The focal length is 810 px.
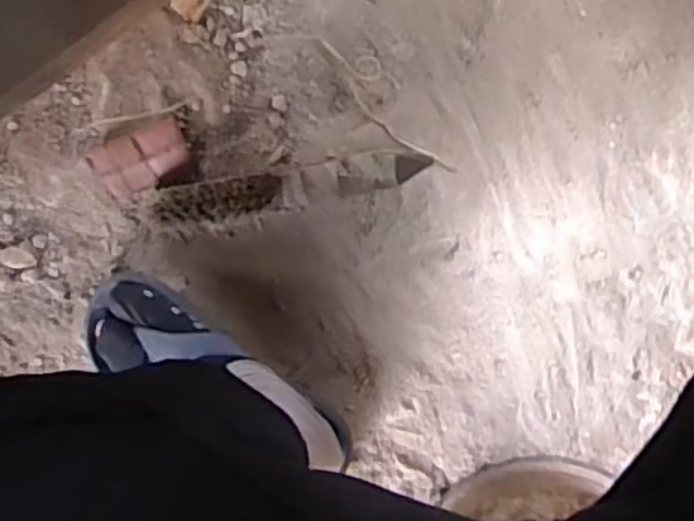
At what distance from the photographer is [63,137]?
678mm

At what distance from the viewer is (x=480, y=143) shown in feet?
2.162

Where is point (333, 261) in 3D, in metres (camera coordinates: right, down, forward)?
(-0.012, 0.001, 0.677)

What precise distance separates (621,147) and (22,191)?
0.499 meters

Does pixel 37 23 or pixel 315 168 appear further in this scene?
pixel 315 168

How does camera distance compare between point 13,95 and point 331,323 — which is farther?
point 331,323

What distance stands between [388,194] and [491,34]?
0.149 meters

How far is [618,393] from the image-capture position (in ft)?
2.255

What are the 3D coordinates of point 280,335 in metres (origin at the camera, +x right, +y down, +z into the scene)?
(-0.059, 0.066, 0.705)

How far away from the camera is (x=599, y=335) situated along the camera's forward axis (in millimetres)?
683

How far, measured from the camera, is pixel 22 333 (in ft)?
2.336

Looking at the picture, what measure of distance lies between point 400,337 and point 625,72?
0.915 ft

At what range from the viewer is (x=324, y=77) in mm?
661

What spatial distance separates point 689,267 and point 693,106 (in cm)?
12.9

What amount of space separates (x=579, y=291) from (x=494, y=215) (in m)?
0.097

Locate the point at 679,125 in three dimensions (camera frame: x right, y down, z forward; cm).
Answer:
(26.2, -10.6, 64.0)

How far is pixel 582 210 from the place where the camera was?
2.189 ft

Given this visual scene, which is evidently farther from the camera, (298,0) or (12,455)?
(298,0)

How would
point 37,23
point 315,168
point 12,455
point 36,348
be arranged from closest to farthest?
point 12,455 → point 37,23 → point 315,168 → point 36,348

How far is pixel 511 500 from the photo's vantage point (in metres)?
0.630

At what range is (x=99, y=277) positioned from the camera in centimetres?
69.9

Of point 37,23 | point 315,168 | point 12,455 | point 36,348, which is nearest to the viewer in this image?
point 12,455

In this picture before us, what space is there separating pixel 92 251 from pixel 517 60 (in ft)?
1.280
